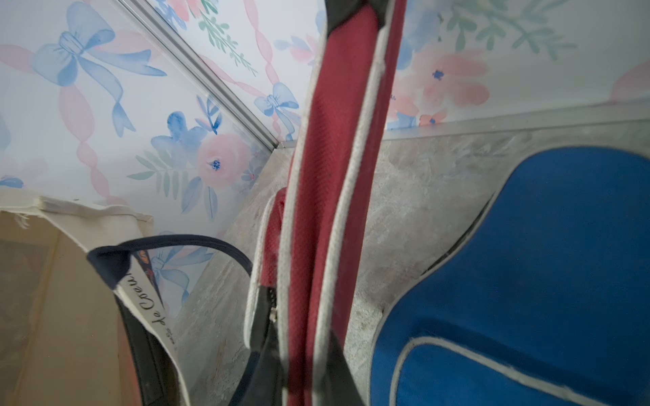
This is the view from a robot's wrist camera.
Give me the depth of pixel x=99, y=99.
413 millimeters

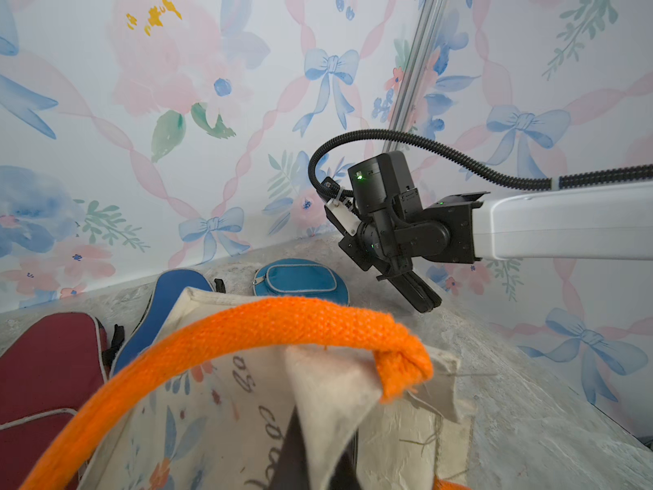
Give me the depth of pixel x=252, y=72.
496 millimeters

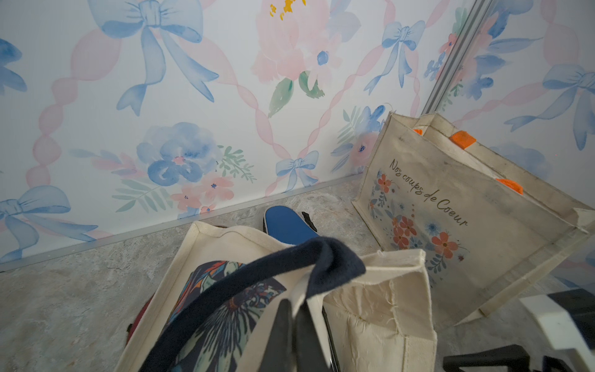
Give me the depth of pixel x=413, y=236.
419 millimeters

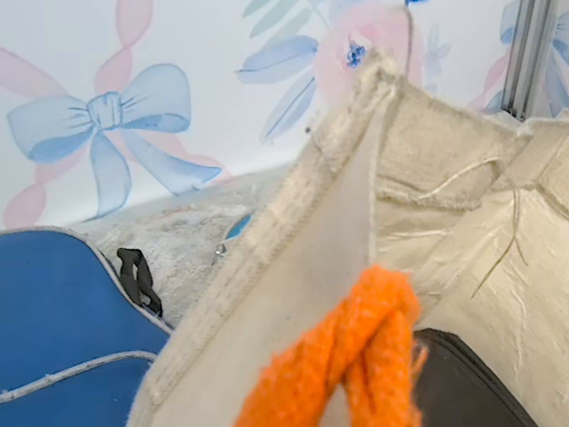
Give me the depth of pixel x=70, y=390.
379 millimeters

